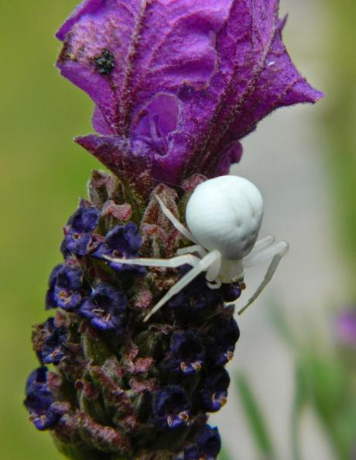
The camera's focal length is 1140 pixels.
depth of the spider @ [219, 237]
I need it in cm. I'd estimate 7.7 cm.
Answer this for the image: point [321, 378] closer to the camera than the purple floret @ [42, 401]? No.
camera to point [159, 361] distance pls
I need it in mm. Close to 80 mm.
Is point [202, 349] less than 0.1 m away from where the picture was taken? Yes.
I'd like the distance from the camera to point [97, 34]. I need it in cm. It's 7.9 cm away.
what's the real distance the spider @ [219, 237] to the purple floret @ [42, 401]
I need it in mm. 18 mm or so.
